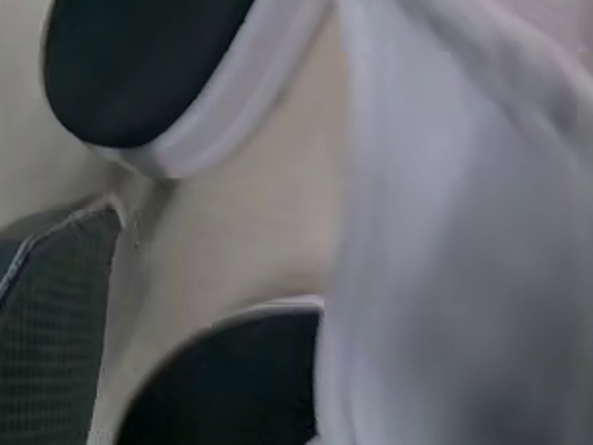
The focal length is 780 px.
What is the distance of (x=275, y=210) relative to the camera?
0.180m

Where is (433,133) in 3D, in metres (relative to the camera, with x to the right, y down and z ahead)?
(0.019, -0.012, 0.103)

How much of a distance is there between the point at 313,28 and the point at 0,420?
0.131m

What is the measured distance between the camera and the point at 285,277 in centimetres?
17.6

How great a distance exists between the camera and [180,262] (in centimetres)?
20.0

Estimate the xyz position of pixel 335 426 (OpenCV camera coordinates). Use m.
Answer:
(0.005, 0.028, 0.112)

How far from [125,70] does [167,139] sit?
0.080 ft

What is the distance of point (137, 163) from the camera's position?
0.654 ft

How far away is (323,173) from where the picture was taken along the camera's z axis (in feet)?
0.566

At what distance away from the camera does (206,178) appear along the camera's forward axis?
197 mm

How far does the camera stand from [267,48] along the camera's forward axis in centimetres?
18.1

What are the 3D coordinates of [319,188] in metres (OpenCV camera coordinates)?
(0.005, -0.008, 0.173)

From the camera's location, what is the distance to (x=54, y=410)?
8.0 centimetres

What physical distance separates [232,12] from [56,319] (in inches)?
4.59

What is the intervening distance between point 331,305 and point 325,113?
6.4cm

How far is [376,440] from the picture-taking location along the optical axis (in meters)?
0.104
